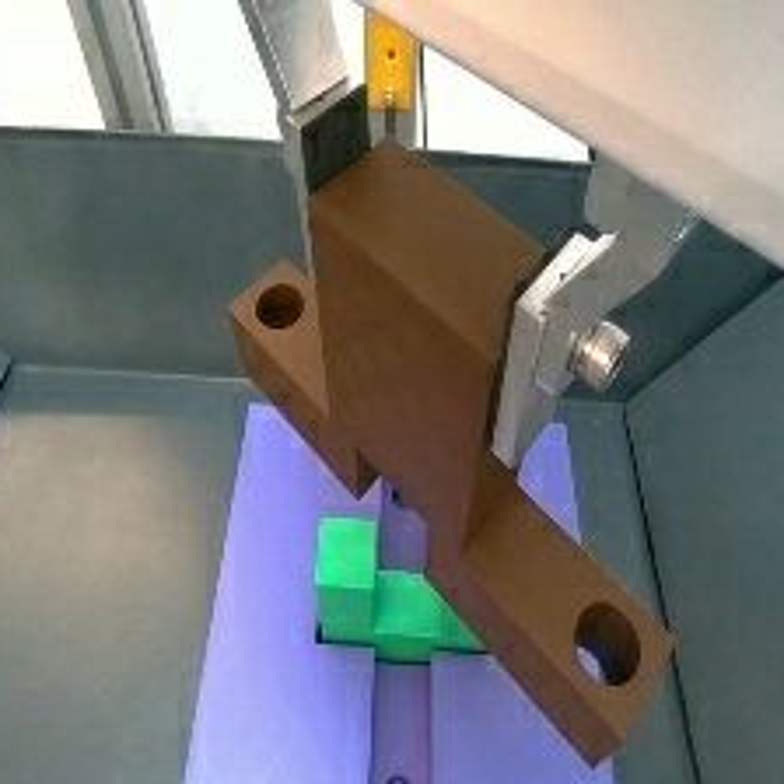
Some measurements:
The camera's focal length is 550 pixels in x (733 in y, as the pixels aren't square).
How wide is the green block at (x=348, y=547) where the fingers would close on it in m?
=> 0.028 meters
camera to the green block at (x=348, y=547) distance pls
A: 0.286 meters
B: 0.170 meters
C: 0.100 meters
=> A: 0.286 meters
